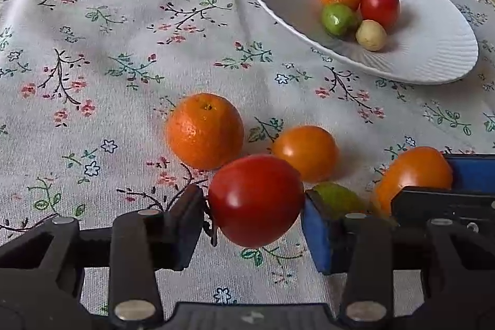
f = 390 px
If the photo is flipped horizontally, on which side of the green fruit near (340, 20) would the red tomato near (255, 196) appear: left or right? Answer: right
Which side of the white ribbed plate near (434, 47) would you tap to send it away from the middle of the picture, left or right? Answer: left
In image terms, which way, left or right, should the gripper shift to go from the green fruit near (340, 20) over to the red tomato near (255, 196)? Answer: left
If this image were a map with north pointing down, which of the small yellowish fruit near (372, 37) or the red tomato near (255, 196) would lie further north? Answer: the red tomato
